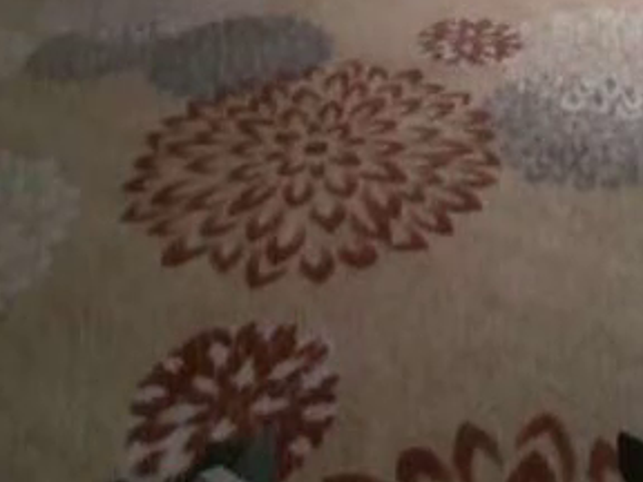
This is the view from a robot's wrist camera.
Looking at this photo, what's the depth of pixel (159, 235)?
99.8 cm.

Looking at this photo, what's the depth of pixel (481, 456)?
65.5 cm.

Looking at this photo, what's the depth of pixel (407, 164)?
106.6 cm.

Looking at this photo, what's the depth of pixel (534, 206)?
94.9 cm.

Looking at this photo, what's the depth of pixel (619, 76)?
122.5 cm.

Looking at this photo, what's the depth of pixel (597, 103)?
115.4 cm.

